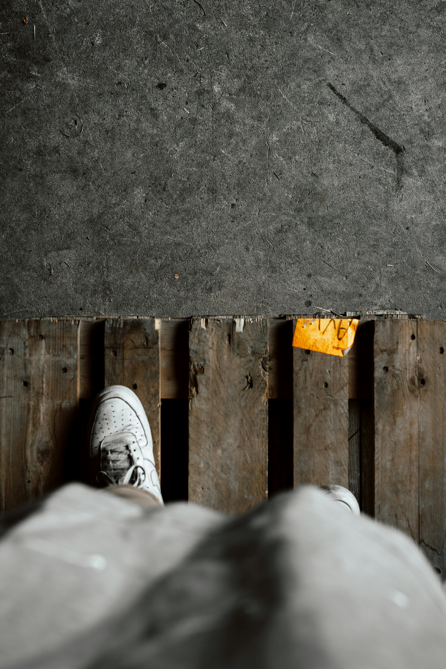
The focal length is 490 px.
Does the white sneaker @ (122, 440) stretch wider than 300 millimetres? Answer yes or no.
No.
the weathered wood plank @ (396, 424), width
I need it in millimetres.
Around 84 millimetres across.
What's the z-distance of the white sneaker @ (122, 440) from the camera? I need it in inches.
Roughly 39.7 inches.
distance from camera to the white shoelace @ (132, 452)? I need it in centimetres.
Maybe 99.5 centimetres.
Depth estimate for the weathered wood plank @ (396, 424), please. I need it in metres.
It's about 0.980 metres away.
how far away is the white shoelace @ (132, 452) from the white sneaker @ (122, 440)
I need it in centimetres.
They're about 3.3 centimetres apart.
